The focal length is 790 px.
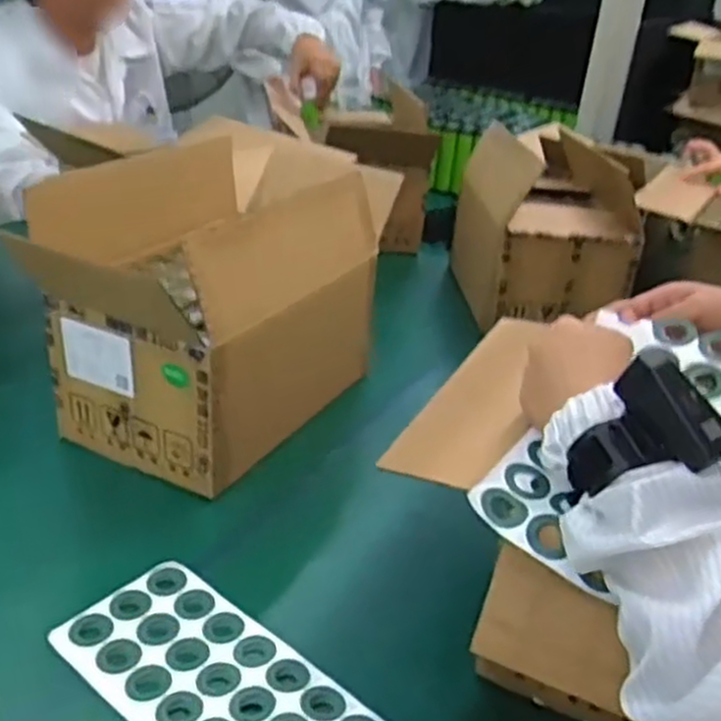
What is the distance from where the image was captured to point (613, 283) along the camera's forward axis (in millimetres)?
1025

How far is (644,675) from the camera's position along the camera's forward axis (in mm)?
387

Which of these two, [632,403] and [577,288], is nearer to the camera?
[632,403]

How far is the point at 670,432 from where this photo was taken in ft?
1.432

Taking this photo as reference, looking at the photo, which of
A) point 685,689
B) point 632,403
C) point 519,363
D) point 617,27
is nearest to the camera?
point 685,689

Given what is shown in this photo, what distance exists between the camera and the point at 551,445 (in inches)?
19.36

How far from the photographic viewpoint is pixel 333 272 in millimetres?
812

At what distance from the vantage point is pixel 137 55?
1.544 meters

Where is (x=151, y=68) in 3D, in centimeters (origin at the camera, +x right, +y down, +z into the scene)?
(-40.8, -57.3, 156.5)

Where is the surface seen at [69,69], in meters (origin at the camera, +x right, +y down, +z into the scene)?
(-0.515, -0.516, 1.420)

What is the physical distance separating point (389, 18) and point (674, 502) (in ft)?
6.723

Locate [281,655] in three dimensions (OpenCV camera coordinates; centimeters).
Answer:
(-5.8, 21.6, 57.6)

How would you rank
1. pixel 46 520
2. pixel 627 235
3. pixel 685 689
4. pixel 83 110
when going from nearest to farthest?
pixel 685 689 → pixel 46 520 → pixel 627 235 → pixel 83 110

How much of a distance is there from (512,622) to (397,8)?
205.7cm

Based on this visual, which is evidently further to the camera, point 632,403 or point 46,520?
point 46,520

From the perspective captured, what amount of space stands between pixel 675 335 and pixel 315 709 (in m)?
0.363

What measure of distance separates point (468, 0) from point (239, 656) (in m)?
1.925

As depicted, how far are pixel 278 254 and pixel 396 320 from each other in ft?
1.711

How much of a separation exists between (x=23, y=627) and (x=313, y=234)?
1.399ft

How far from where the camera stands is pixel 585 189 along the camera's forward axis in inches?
45.75

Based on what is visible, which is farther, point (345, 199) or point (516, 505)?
point (345, 199)

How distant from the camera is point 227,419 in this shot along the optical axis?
70.5 centimetres

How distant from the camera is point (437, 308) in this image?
1.262 m
